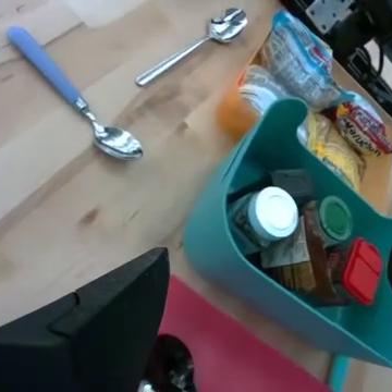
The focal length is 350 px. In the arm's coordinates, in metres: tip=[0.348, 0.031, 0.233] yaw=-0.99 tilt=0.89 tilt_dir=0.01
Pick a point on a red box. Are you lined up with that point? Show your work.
Red box: pixel (360, 270)
Spot straight below the gripper: (102, 307)
Error right in the image ≈ 0.241 m
Error up in the image ≈ 0.043 m
Image right, in the arm's axes = (cos(yaw), sin(yaw)) = (cos(-0.99), sin(-0.99)) = (0.549, -0.836)
Image up, in the arm's axes = (-sin(yaw), cos(yaw)) = (0.836, 0.549)
Move = error right · image right + error up · image up = 0.241 · (0.549, -0.836) + 0.043 · (0.836, 0.549) = (0.168, -0.178) m
Target = tip + move = (0.348, 0.031) + (0.168, -0.178) = (0.516, -0.147) m
Distance to move = √(0.168² + (-0.178)²) = 0.245 m
Lined up (within 0.02 m)? 0.245 ≥ 0.02, so no
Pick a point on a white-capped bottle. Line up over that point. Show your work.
White-capped bottle: pixel (277, 212)
Spot straight below the gripper: (102, 307)
Error right in the image ≈ 0.108 m
Error up in the image ≈ 0.076 m
Image right, in the arm's axes = (cos(yaw), sin(yaw)) = (cos(-0.99), sin(-0.99)) = (0.549, -0.836)
Image up, in the arm's axes = (-sin(yaw), cos(yaw)) = (0.836, 0.549)
Move = error right · image right + error up · image up = 0.108 · (0.549, -0.836) + 0.076 · (0.836, 0.549) = (0.123, -0.049) m
Target = tip + move = (0.348, 0.031) + (0.123, -0.049) = (0.471, -0.018) m
Distance to move = √(0.123² + (-0.049)²) = 0.132 m
Lined up to begin with (within 0.02 m)? 0.132 ≥ 0.02, so no
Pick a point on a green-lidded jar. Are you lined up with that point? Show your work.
Green-lidded jar: pixel (336, 218)
Spot straight below the gripper: (102, 307)
Error right in the image ≈ 0.181 m
Error up in the image ≈ 0.085 m
Image right, in the arm's axes = (cos(yaw), sin(yaw)) = (cos(-0.99), sin(-0.99)) = (0.549, -0.836)
Image up, in the arm's axes = (-sin(yaw), cos(yaw)) = (0.836, 0.549)
Move = error right · image right + error up · image up = 0.181 · (0.549, -0.836) + 0.085 · (0.836, 0.549) = (0.170, -0.105) m
Target = tip + move = (0.348, 0.031) + (0.170, -0.105) = (0.518, -0.074) m
Distance to move = √(0.170² + (-0.105)²) = 0.200 m
Lined up (within 0.02 m)? 0.200 ≥ 0.02, so no
